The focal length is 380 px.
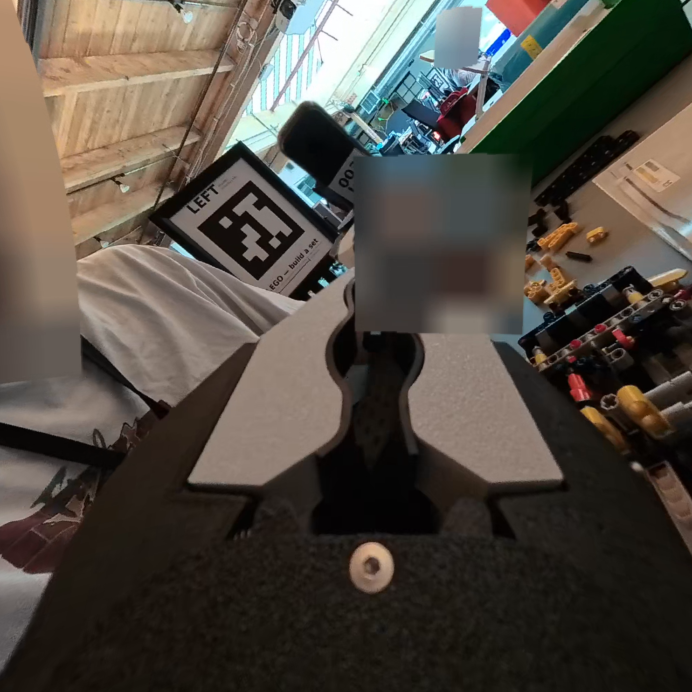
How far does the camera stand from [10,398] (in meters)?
0.34

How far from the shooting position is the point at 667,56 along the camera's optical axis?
1.214 feet

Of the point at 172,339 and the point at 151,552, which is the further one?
the point at 172,339

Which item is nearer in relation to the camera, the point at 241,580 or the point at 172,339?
the point at 241,580

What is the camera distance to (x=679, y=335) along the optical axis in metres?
0.19

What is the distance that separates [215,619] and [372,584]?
0.067 ft

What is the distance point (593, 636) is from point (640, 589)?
0.041ft

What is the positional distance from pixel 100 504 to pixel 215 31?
19.465 feet

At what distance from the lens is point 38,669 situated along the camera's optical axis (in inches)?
2.05

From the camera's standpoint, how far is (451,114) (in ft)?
9.15

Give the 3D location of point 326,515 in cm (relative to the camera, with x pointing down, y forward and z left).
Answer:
(14.2, 34.0, 1.4)

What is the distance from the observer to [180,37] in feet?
13.17

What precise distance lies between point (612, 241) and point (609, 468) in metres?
0.30

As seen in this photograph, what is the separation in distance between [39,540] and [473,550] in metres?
0.36

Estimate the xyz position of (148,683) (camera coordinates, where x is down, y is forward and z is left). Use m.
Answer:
(0.036, 0.046, 0.021)

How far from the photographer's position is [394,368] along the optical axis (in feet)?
1.40

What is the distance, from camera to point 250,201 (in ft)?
2.53

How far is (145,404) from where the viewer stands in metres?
0.39

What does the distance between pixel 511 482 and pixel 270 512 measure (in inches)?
1.57

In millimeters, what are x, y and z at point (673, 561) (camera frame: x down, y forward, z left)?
(30, 53, -47)
